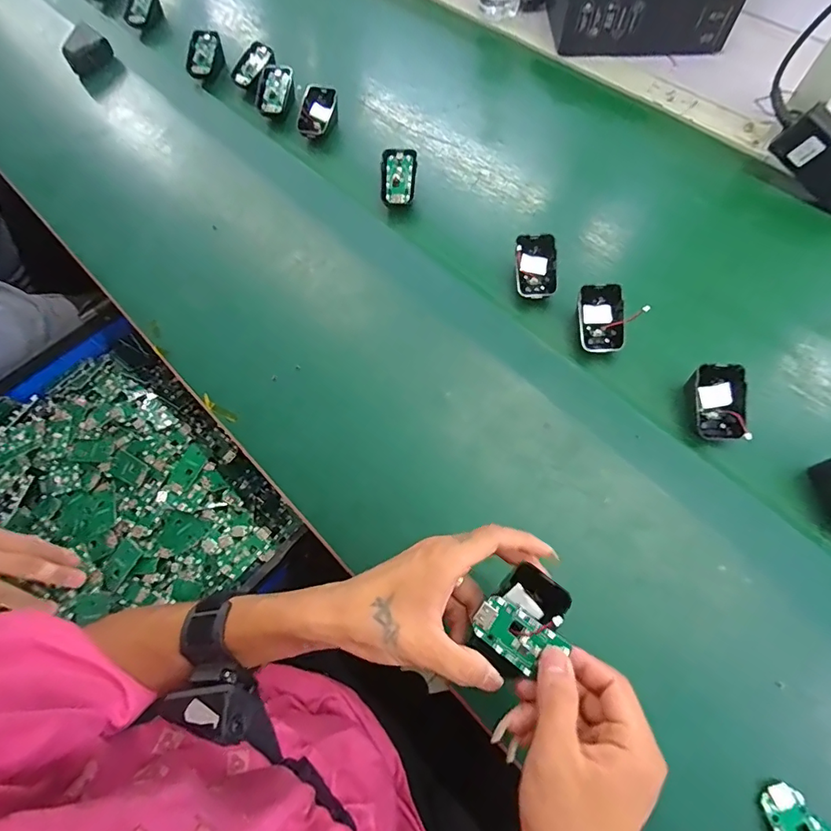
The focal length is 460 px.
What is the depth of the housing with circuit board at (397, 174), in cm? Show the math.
Edge pixels: (399, 148), (399, 207)
Actual size: about 7.2 cm
Size in pixels = 207 - 148 = 59 px
Distance = focal length * actual size / size in pixels = 460 * 7.2 / 59 = 56.1 cm
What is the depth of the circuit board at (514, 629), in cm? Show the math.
Edge pixels: (487, 598), (567, 654)
Actual size: about 6.3 cm
Size in pixels = sqrt((567 - 487)^2 + (654 - 598)^2) = 98 px
Distance = focal length * actual size / size in pixels = 460 * 6.3 / 98 = 29.6 cm
